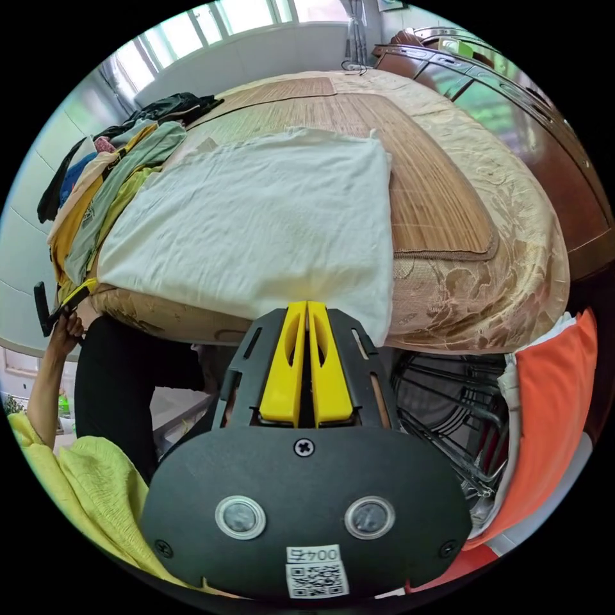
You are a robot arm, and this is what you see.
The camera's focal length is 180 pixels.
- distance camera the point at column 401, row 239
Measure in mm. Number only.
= 178
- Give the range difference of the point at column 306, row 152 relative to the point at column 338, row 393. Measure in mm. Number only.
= 162
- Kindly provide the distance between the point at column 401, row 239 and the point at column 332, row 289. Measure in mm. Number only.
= 103
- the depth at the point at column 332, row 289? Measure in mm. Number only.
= 169
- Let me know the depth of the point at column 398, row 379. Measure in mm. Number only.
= 580
